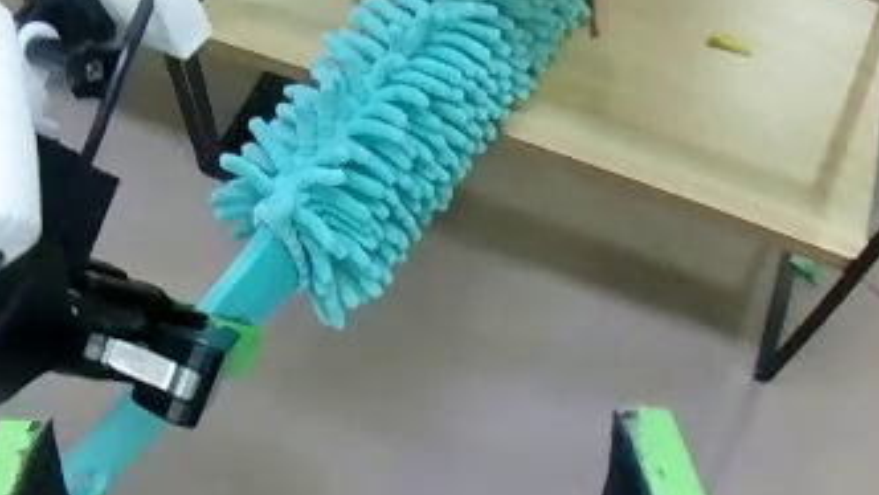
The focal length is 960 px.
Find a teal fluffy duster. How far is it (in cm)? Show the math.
Location: (366, 149)
Edges: (342, 29), (486, 142)
Size in the image = √((486 - 342)² + (142 - 29)²) = 183 px
Real size ≈ 8.6 cm
Distance = focal length × real size / size in the image = 960 × 8.6 / 183 = 45.1 cm
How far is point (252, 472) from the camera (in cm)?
57.3
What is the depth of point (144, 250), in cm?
66.2
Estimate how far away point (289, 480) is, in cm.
56.9
